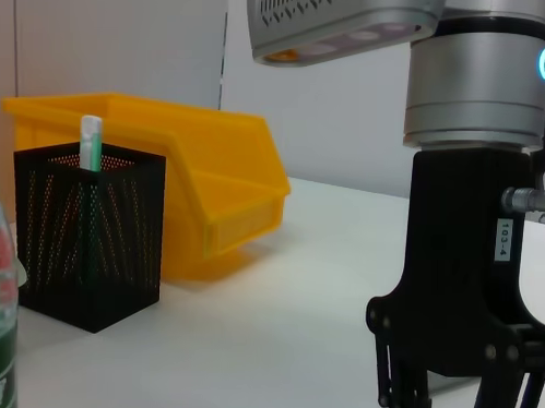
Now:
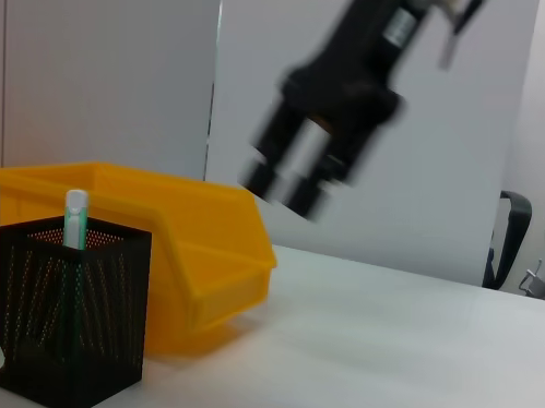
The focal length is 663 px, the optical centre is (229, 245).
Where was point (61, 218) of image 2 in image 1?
[77, 144]
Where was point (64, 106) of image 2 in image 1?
[76, 35]
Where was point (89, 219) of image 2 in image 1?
[103, 145]
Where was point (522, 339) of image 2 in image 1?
[535, 264]
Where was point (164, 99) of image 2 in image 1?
[177, 29]
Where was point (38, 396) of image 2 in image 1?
[60, 315]
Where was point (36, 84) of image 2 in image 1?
[47, 12]
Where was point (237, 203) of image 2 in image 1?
[251, 131]
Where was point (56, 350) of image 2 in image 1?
[75, 270]
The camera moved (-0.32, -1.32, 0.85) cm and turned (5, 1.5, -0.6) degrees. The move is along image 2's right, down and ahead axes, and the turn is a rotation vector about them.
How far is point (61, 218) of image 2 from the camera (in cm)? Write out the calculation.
Same point in image 1: (77, 144)
Lens distortion: small
Without the rotation = (77, 144) rotated by (-5, -1.5, 0.6) degrees = (61, 200)
Disparity in y = 200 - 218 = -18 px
Pixels from centre = 200 - 245 = -45 px
Depth = (focal length × move down - pixels from centre × move ahead) / disparity = (663 × (-1.32) - (-45) × 0.85) / (-18) = (-875.16 - (-38.25)) / (-18) = -836.91 / (-18) = 46.5 cm
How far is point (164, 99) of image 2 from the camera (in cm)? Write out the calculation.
Same point in image 1: (177, 29)
Lens distortion: small
Without the rotation = (177, 29) rotated by (-5, -1.5, 0.6) degrees = (163, 90)
Disparity in y = 90 - 99 = -9 px, too small to triangulate
Depth by eye ≈ 83.2 cm
